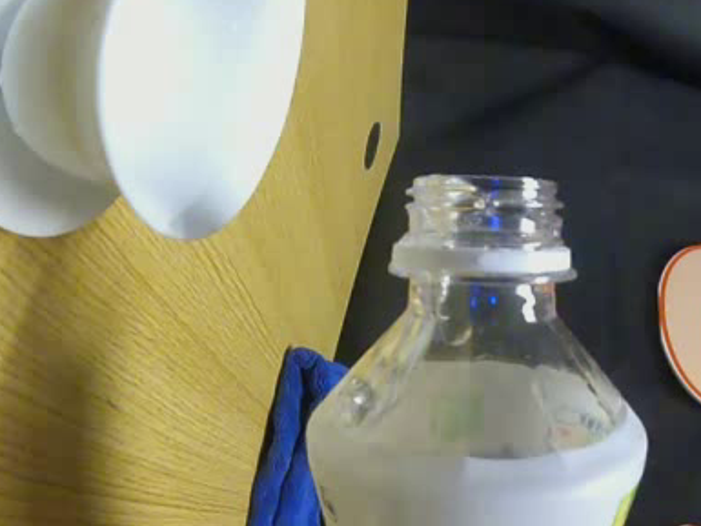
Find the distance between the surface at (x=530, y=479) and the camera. 70 mm
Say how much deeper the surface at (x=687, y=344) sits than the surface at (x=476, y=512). 416 mm
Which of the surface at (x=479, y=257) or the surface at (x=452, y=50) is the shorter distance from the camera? the surface at (x=479, y=257)
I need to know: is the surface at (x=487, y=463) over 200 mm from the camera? no
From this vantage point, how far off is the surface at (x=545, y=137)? 665 mm
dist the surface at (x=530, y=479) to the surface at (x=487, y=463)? 7 mm
